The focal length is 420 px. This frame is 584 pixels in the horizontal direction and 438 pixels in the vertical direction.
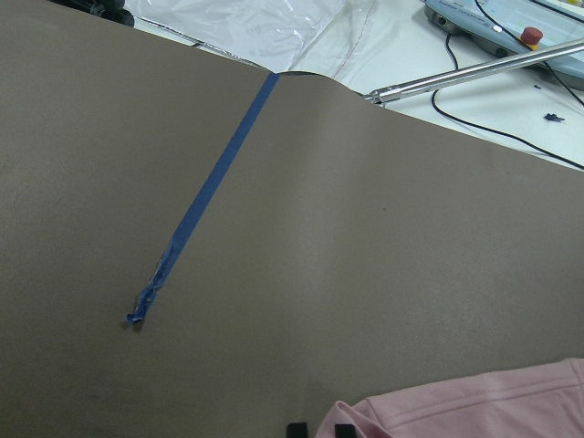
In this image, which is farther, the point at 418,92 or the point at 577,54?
the point at 577,54

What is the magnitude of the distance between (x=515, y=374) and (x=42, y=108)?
36.7cm

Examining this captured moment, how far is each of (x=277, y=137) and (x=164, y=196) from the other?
103 mm

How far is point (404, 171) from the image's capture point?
0.335 m

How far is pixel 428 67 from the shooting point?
2.076 feet

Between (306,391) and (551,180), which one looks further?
(551,180)

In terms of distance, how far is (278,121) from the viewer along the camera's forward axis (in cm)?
34.7

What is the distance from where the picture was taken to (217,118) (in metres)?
0.338

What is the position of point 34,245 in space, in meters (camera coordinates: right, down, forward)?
(-0.151, 0.014, 0.247)

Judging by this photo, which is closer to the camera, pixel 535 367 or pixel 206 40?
pixel 535 367

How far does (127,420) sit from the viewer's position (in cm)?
20.1

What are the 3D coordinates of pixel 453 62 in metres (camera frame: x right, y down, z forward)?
(0.248, -0.245, 0.654)

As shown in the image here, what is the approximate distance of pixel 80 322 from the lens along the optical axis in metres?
0.225

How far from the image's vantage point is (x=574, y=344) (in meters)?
0.265

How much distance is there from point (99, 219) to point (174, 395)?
4.73 inches

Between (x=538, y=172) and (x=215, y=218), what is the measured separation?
0.902 ft

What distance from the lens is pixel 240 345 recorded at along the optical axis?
9.12 inches

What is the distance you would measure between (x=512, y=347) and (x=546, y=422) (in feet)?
0.140

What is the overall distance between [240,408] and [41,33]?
357 millimetres

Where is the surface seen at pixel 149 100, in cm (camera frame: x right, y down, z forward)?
(-11.4, -9.6, 33.8)

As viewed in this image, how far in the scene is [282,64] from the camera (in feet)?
1.896

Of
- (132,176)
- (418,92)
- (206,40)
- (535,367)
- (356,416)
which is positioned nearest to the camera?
(356,416)

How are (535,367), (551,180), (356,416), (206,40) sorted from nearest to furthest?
(356,416)
(535,367)
(551,180)
(206,40)
